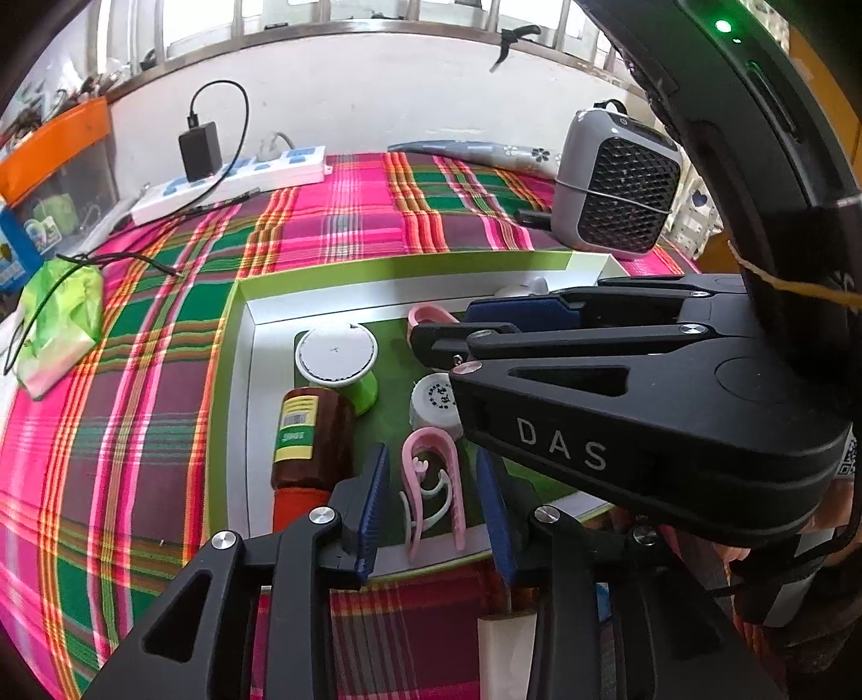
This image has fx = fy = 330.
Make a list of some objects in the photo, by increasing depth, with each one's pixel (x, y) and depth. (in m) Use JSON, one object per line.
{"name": "brown bottle", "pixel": [313, 450], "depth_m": 0.104}
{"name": "white round bottle cap", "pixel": [333, 355], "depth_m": 0.127}
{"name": "gray portable heater", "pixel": [618, 177], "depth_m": 0.195}
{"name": "black power adapter", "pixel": [201, 155], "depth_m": 0.248}
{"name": "white power strip", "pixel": [296, 167], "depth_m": 0.287}

